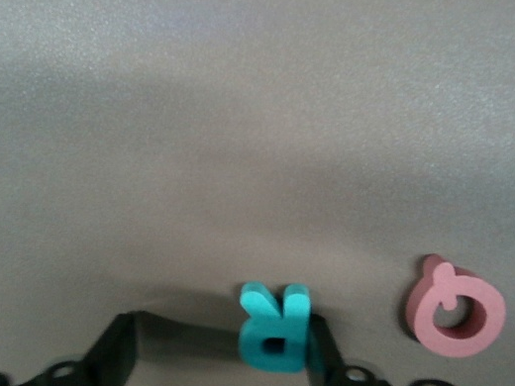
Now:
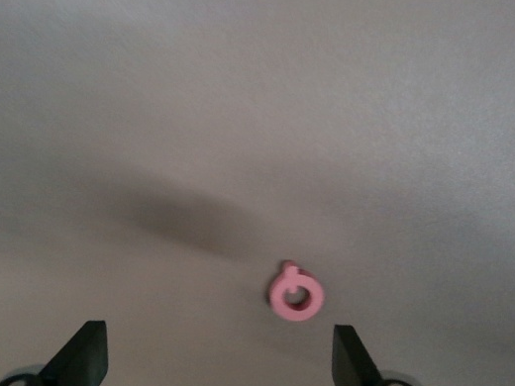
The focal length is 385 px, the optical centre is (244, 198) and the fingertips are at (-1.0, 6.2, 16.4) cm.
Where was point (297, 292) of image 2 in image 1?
[456, 307]
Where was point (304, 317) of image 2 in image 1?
[477, 347]
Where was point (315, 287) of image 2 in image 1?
[487, 294]
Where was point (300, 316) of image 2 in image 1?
[469, 347]
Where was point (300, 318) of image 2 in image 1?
[470, 350]
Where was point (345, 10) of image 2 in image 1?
out of view
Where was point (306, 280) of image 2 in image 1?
[469, 284]
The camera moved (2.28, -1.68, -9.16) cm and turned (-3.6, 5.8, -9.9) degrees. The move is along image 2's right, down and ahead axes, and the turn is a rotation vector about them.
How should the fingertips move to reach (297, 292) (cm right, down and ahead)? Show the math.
In image 1: (456, 307)
Lens distortion: small
With the camera's turn undone = (456, 307) rotated by (3.6, -5.8, 9.9) degrees = (387, 306)
Parallax in x = 387 − 297 = 90 px
Pixels from centre = 387 − 244 = 143 px
Depth = (focal length × move right − pixels from centre × move ahead) ÷ parallax = (385 × 2.28 − 143 × (-9.16)) ÷ 90 = (877.8 − (-1309.88)) ÷ 90 = 2187.68 ÷ 90 = 24.3 cm
Right of the camera = (x − centre x) × depth ÷ focal length = (297 − 244) × 24.3 ÷ 385 = 3.3 cm
Down from the camera = (y − centre y) × depth ÷ focal length = (292 − 198) × 24.3 ÷ 385 = 5.9 cm
Offset = (right, down, depth) − fingertips = (3.3, 5.9, 24.3) − (-1.0, 6.2, 16.4) = (4.3, -0.3, 7.9) cm
If I closed now, would that point be between the fingertips? no
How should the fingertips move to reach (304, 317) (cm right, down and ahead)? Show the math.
In image 1: (477, 347)
Lens distortion: small
With the camera's turn undone = (477, 347) rotated by (3.6, -5.8, 9.9) degrees = (398, 345)
Parallax in x = 398 − 304 = 94 px
Pixels from centre = 398 − 244 = 154 px
Depth = (focal length × move right − pixels from centre × move ahead) ÷ parallax = (385 × 2.28 − 154 × (-9.16)) ÷ 94 = (877.8 − (-1410.64)) ÷ 94 = 2288.44 ÷ 94 = 24.3 cm
Right of the camera = (x − centre x) × depth ÷ focal length = (304 − 244) × 24.3 ÷ 385 = 3.8 cm
Down from the camera = (y − centre y) × depth ÷ focal length = (317 − 198) × 24.3 ÷ 385 = 7.5 cm
Offset = (right, down, depth) − fingertips = (3.8, 7.5, 24.3) − (-1.0, 6.2, 16.4) = (4.8, 1.3, 7.9) cm
If I closed now, would that point be between the fingertips? no
